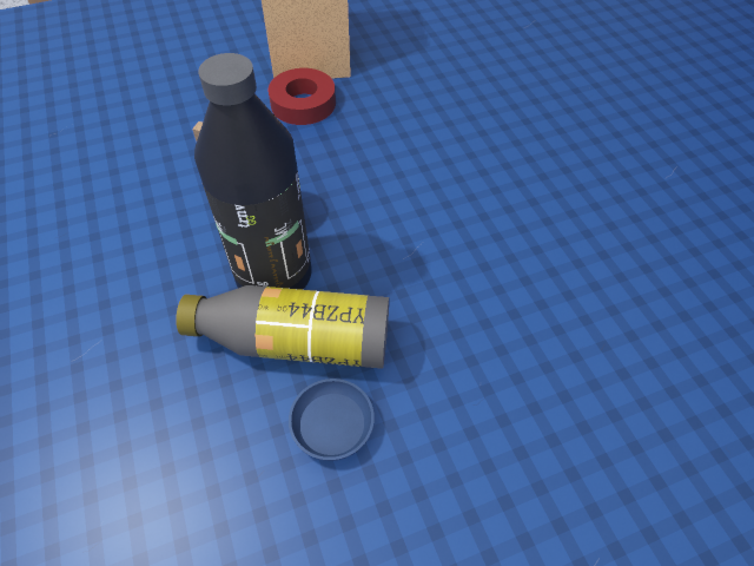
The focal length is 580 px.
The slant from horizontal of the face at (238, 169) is 64°.
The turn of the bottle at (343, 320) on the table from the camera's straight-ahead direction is 85°.
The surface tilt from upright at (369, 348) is 32°.
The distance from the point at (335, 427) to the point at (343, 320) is 74 millimetres.
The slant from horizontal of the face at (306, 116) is 90°.
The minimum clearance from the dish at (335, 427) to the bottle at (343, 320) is 10 millimetres.
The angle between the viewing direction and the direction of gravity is 35°.
